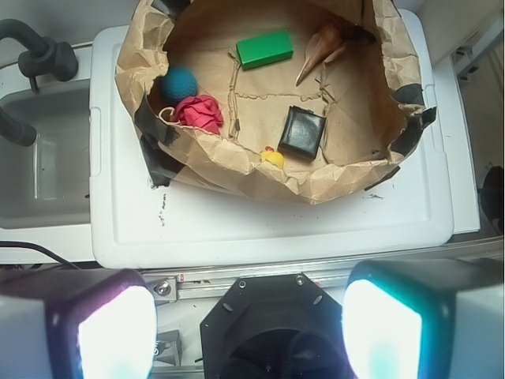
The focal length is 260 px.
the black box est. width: 1.6 in
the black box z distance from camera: 10.8 in
